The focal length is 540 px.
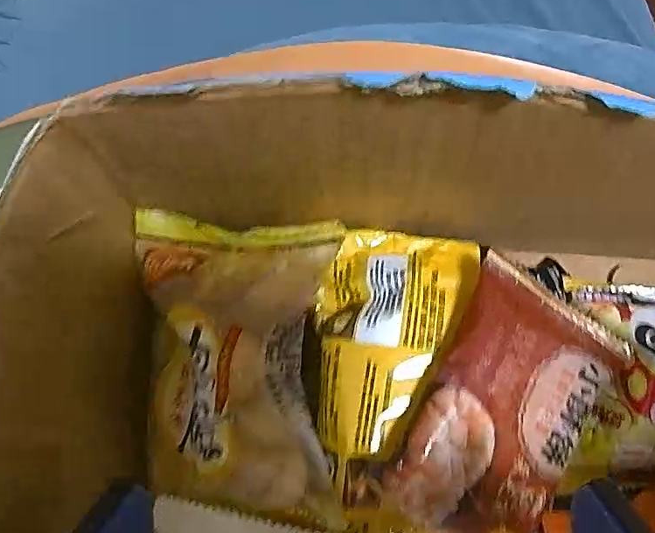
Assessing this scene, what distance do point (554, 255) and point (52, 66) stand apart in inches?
29.76

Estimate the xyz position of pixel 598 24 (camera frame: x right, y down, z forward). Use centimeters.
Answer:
(39.7, -37.8, 67.7)

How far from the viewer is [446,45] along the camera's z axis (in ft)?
0.889

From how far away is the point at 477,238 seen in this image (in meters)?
0.205

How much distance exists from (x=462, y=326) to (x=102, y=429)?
0.125 meters

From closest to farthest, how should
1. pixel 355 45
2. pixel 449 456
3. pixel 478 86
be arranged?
pixel 478 86
pixel 449 456
pixel 355 45

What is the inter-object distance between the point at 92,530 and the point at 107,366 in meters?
0.093

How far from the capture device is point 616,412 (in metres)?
0.170

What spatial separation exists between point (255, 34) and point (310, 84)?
631mm

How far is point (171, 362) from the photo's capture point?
16.7 cm

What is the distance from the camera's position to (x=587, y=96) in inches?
5.05

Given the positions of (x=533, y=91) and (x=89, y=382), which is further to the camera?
(x=89, y=382)

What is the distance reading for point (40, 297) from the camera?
14.2cm

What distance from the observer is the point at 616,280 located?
0.217 metres

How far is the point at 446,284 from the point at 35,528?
15.3cm

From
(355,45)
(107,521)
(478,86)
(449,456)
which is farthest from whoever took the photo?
(355,45)

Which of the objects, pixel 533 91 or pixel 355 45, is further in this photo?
pixel 355 45

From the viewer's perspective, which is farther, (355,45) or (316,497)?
(355,45)

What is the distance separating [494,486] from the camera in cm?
15.0

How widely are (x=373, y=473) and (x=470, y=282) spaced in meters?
0.073

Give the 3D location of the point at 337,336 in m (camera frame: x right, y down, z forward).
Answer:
(0.003, 0.023, 0.178)

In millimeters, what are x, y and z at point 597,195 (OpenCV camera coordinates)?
(93, -27, 170)

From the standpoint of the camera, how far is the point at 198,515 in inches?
5.96
